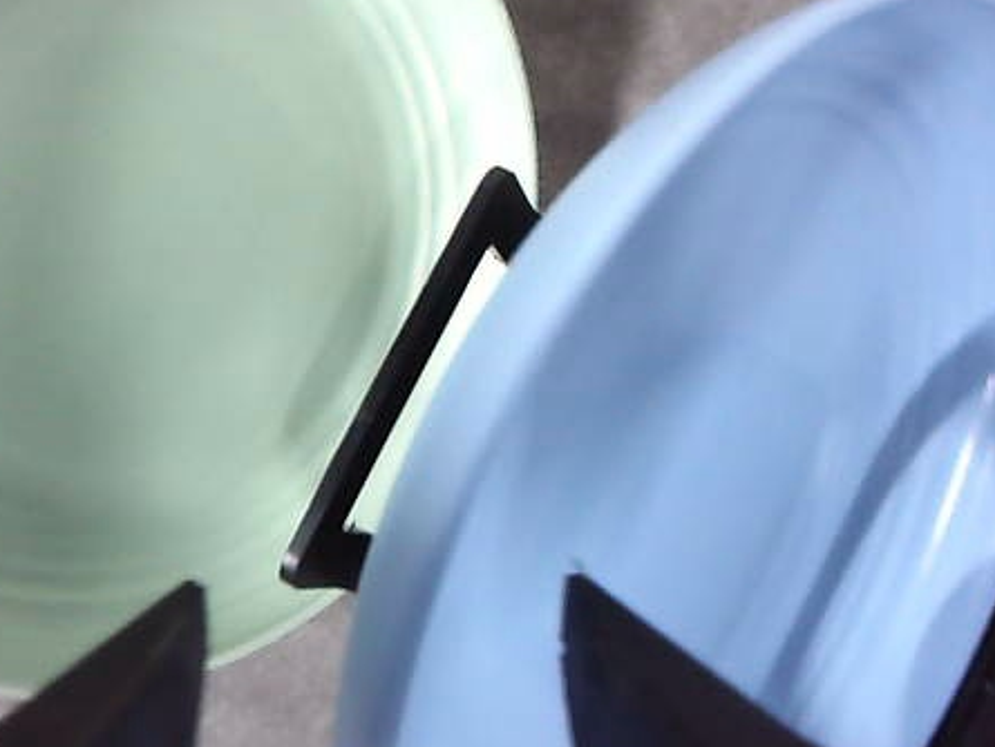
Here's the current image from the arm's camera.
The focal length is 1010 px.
Question: In gripper-forward terms, how far away is the black rack bar from the tips? Measure in millimetres. Reply in plain English.
Answer: Approximately 104mm.

Question: Gripper pointing at the blue plate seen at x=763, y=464 with under 40mm of offset from its axis?
Answer: No.

Question: How far does the camera sit from the blue plate? Measure in millimetres. Reply in plain English.
Answer: About 195mm from the camera.

